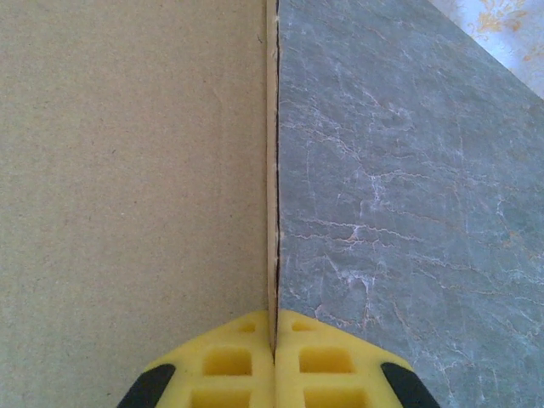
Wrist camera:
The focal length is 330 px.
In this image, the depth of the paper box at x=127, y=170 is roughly 6in.
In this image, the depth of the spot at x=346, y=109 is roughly 10in.
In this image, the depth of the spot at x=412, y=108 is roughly 11in.
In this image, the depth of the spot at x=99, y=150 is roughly 6in.
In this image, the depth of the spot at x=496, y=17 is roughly 15in.
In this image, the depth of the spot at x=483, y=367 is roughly 8in.
